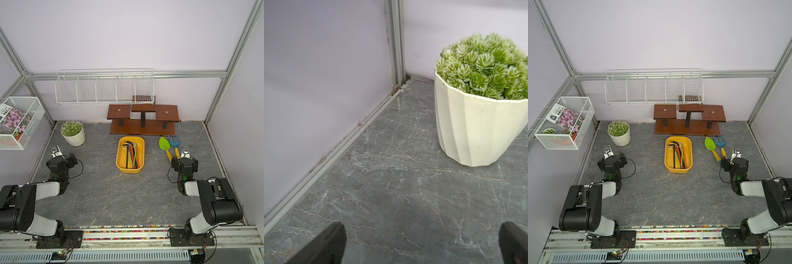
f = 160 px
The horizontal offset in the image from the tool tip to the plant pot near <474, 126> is 2.4 inches to the right.
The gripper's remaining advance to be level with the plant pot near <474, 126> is 4.2 inches.
